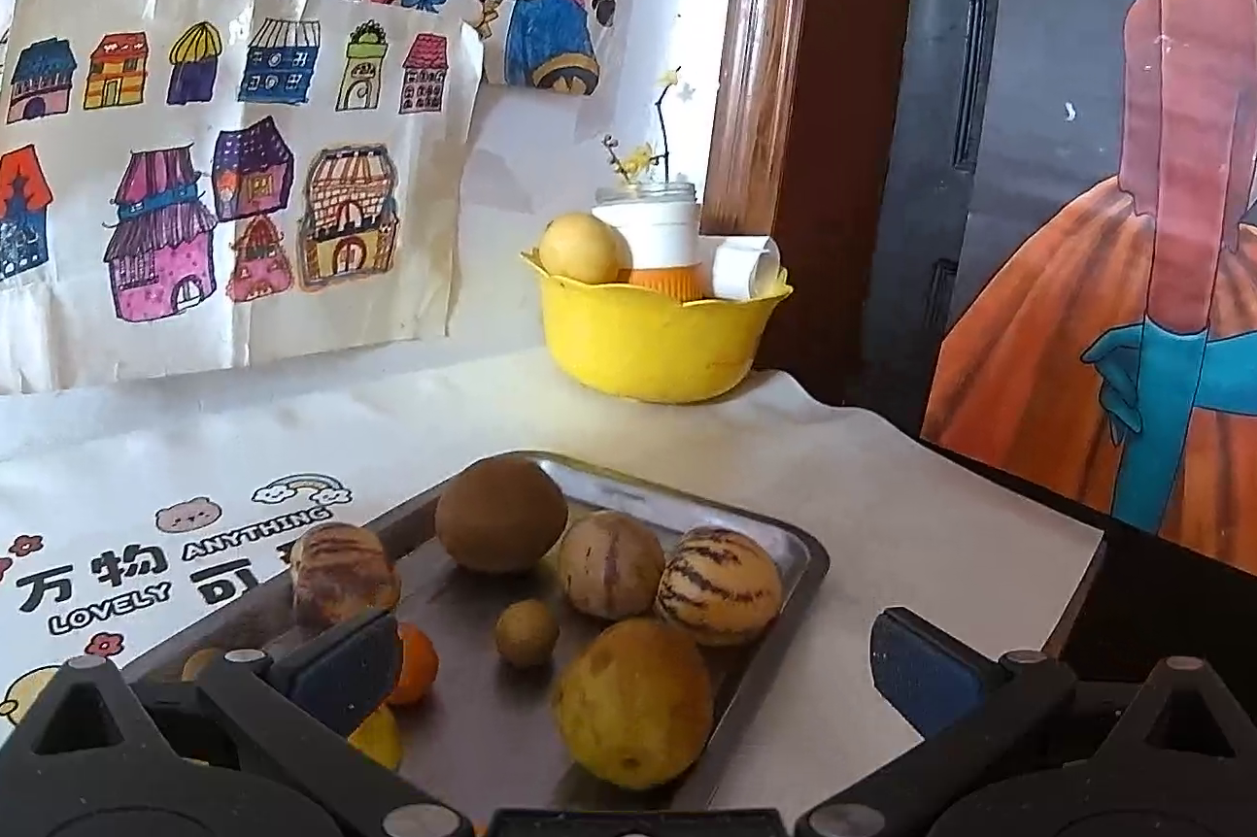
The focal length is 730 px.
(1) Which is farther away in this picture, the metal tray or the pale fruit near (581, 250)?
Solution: The pale fruit.
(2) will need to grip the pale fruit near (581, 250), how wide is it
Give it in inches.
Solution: 2.3 inches.
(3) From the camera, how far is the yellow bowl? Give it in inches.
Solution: 20.4 inches.
